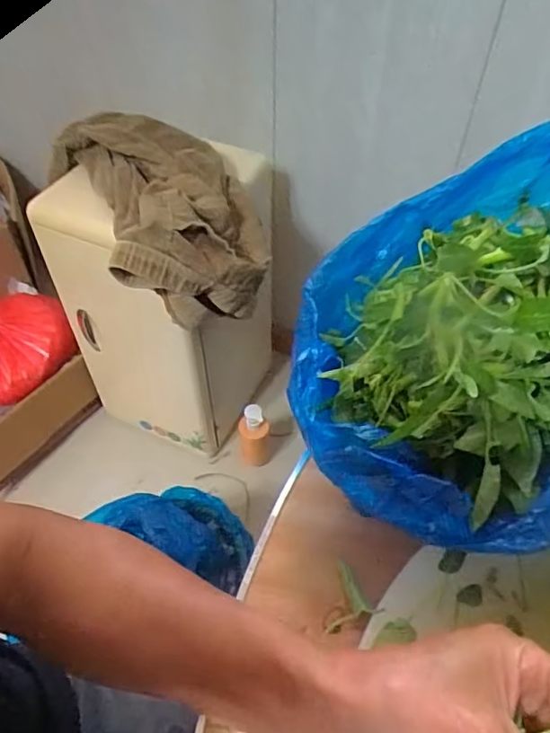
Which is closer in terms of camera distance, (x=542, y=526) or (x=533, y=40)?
(x=542, y=526)

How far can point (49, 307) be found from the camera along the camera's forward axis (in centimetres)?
120.4

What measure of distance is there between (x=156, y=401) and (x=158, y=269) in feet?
1.487

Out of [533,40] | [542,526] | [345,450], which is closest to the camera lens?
[542,526]

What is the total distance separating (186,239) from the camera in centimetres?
74.8

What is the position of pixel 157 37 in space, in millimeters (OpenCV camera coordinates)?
(-173, -486, 822)

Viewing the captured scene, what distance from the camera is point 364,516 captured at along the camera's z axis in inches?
17.05

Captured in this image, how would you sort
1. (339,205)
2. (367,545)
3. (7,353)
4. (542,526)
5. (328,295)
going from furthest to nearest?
(339,205) → (7,353) → (328,295) → (367,545) → (542,526)

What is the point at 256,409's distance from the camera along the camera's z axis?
114.7 centimetres

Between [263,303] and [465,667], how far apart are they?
1173mm

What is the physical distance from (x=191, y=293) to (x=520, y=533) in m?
0.576

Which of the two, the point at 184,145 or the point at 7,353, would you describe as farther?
the point at 7,353

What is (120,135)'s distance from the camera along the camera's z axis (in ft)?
2.877

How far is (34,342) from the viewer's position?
3.818 ft

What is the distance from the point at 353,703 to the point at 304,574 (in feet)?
0.517

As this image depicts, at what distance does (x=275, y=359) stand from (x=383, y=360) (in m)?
1.041

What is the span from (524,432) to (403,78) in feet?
2.385

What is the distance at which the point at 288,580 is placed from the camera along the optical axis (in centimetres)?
41.0

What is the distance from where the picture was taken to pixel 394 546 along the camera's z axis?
409 millimetres

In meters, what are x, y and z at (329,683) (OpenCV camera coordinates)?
(0.026, 0.150, 0.263)

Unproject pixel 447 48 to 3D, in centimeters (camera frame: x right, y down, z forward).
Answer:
(25.2, -46.3, 81.0)

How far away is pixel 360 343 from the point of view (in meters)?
0.438

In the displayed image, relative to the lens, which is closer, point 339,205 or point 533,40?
point 533,40
